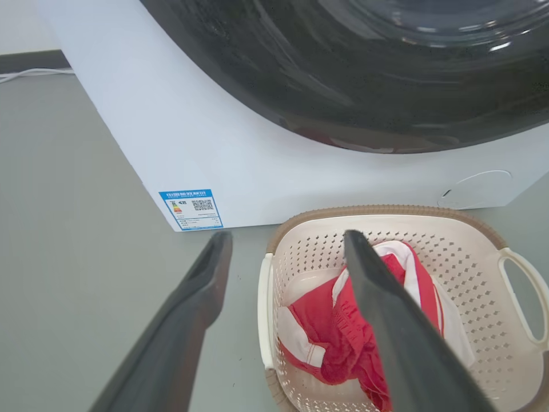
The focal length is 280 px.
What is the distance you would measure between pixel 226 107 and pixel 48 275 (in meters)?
0.422

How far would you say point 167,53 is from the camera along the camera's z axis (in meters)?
0.228

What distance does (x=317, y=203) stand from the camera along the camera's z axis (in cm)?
42.4

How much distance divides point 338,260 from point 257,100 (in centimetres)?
27.7

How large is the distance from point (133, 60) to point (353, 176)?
271mm

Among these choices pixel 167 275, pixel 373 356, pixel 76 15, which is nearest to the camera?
pixel 76 15

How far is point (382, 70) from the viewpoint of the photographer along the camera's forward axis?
226mm

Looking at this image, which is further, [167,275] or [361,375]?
[167,275]

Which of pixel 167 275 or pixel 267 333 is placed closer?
pixel 267 333

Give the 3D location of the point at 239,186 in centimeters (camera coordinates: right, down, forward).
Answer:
(-4.6, -2.5, 37.7)

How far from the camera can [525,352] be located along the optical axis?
0.270 meters

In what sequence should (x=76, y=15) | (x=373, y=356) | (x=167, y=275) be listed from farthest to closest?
1. (x=167, y=275)
2. (x=373, y=356)
3. (x=76, y=15)

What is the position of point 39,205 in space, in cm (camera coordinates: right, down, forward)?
(-43.8, -0.1, 53.6)

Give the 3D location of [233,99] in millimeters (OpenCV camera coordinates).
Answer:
(-38, -98, 265)

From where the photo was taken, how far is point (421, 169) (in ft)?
1.216

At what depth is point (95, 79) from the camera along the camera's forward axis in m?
0.247

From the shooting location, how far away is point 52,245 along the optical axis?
1.603ft

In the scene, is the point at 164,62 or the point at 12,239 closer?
the point at 164,62

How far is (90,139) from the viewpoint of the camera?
24.67 inches

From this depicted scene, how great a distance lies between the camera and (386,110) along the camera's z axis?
0.248 meters

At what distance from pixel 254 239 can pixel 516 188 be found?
1.487 feet

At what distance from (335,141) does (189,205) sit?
0.760ft
